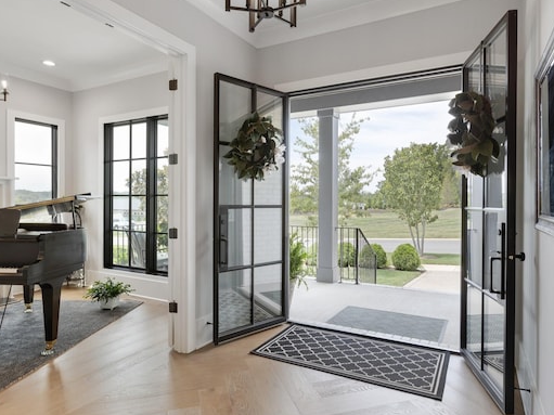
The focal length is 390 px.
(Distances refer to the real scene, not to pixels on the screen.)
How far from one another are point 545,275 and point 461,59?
6.38 ft

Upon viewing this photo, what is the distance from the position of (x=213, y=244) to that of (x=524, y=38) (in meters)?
2.89

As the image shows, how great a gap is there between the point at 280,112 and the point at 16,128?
3732mm

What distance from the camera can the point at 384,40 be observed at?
3.42m

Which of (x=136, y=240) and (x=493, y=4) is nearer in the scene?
(x=493, y=4)

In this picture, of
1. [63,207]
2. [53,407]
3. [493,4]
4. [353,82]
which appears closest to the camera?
[53,407]

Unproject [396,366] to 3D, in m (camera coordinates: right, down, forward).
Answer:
(0.89, 1.19, 2.92)

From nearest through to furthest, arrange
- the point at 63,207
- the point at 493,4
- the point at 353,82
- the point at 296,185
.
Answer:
the point at 493,4, the point at 353,82, the point at 63,207, the point at 296,185

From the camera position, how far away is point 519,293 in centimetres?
285

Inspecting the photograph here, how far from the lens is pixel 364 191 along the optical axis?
10120mm

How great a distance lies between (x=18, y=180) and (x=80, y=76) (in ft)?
5.46

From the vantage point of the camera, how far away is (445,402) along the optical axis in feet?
7.90

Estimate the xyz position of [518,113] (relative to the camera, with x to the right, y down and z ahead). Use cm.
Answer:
(180, -70, 290)

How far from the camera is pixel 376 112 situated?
966cm

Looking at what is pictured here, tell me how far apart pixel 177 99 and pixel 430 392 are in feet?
9.42

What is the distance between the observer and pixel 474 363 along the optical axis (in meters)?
2.80

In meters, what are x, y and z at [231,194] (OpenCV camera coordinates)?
(-0.42, -0.12, 3.59)

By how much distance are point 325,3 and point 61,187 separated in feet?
14.8

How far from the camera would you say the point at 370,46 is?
349cm

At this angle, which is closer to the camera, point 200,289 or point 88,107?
point 200,289

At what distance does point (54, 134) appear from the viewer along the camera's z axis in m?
5.78

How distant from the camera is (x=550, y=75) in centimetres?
168

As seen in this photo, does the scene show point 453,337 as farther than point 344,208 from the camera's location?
No
